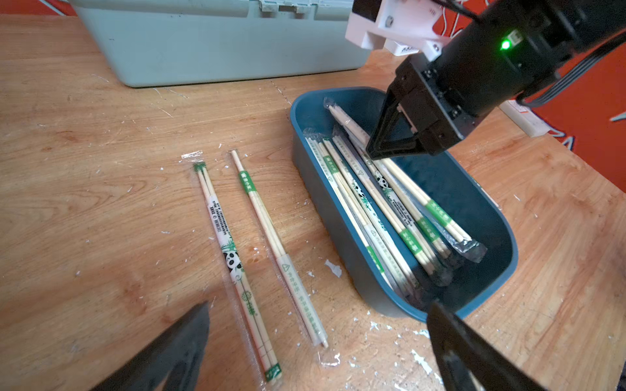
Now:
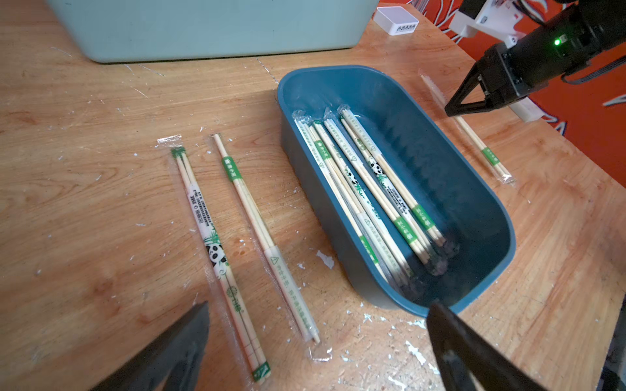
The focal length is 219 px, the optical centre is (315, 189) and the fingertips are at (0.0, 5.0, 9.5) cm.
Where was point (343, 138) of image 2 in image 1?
[350, 154]
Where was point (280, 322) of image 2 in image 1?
[290, 327]
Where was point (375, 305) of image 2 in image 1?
[382, 314]
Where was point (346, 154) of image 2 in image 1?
[353, 168]
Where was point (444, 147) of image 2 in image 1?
[446, 160]
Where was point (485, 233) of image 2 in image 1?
[489, 245]
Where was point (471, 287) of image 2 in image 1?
[474, 295]
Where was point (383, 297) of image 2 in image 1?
[389, 304]
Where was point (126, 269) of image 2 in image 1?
[152, 273]
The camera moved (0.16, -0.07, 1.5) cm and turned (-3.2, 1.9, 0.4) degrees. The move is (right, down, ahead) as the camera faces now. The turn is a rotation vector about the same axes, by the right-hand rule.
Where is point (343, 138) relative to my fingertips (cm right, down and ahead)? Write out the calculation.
Match in image 1: (350, 154)
Lens distortion: small
With the camera's turn undone = (350, 154) rotated by (3.2, -1.9, -0.4) degrees = (343, 141)
Parallax in y = 141 - 138 = 3 px, too small to triangulate
Depth ~ 27.6 cm
Right of the camera ~ 3.5 cm
Down from the camera ~ -6.0 cm
Offset = (right, down, depth) - fingertips = (3.5, -6.0, 27.6) - (0.0, 5.0, 9.5) = (3.5, -11.0, 18.1) cm
Between the fingers? no
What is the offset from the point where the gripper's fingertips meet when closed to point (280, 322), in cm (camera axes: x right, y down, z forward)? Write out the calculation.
Match in image 1: (290, 327)
Lens distortion: small
With the camera's turn undone = (290, 327) rotated by (3.2, -1.9, -0.4) degrees = (284, 311)
Parallax in y = 311 - 322 = -11 px
Pixels from centre = 311 - 189 = 122 px
Depth = (focal length * move down - pixels from centre * move ahead) / parallax = (219 * (-0.07) - 122 * 1.5) / (-11) = (-15.33 - 183) / (-11) = -198.33 / (-11) = 18.0 cm
Right of the camera ~ -2.9 cm
Down from the camera ~ 10.3 cm
Offset = (right, down, depth) - fingertips = (-2.9, 10.3, 18.0) - (0.0, 5.0, 9.5) = (-2.9, 5.3, 8.5) cm
Between the fingers? no
